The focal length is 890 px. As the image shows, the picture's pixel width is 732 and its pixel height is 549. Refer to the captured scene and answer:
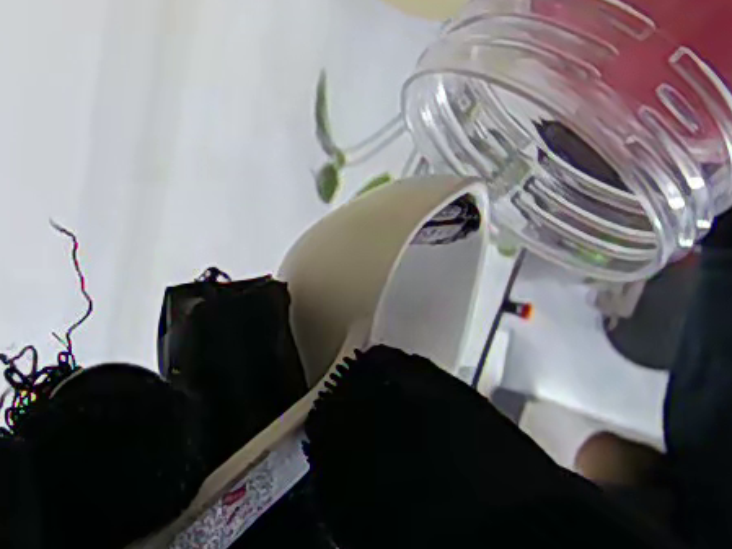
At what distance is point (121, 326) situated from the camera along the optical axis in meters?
0.65

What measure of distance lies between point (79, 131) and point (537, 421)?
112.77 inches

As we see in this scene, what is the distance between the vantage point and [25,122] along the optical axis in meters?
0.53

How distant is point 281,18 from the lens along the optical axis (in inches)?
30.83

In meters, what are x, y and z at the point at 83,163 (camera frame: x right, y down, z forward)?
(-0.189, -0.077, 0.587)

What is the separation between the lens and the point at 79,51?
0.57 meters

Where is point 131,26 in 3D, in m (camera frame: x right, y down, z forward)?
(-0.161, -0.171, 0.611)

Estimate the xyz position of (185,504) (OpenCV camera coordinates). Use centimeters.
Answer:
(-1.8, 2.3, 8.7)

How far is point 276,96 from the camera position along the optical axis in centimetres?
79.1

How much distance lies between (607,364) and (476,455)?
3.20 meters

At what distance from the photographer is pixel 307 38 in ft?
2.72

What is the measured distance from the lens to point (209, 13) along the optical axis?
0.69 metres

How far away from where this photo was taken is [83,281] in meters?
0.60

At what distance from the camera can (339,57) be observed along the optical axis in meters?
0.88
